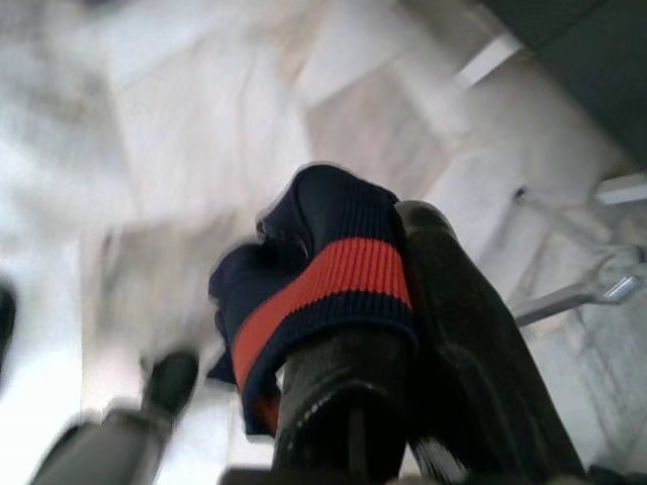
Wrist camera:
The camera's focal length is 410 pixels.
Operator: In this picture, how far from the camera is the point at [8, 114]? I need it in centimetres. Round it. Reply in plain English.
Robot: 66 centimeters, roughly.
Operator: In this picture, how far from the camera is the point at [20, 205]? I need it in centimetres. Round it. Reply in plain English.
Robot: 64 centimeters, roughly.
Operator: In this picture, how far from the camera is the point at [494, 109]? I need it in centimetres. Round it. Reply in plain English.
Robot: 87 centimeters, roughly.
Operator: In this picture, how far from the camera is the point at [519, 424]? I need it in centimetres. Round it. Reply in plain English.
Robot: 6 centimeters, roughly.
